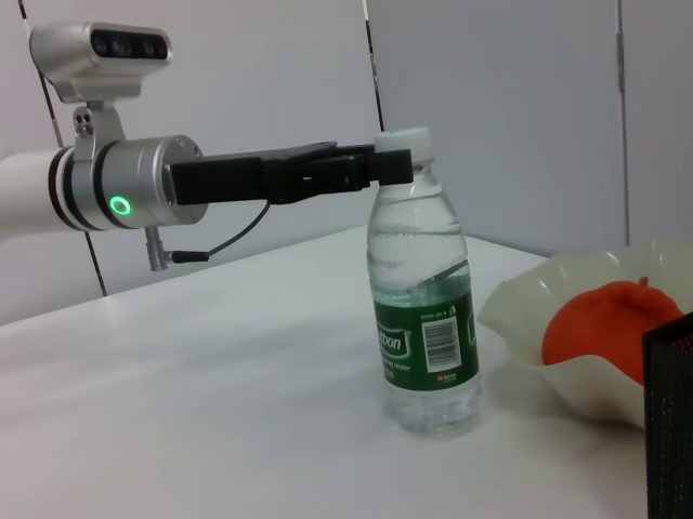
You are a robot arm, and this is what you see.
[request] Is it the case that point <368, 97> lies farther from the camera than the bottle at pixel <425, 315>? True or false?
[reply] True.
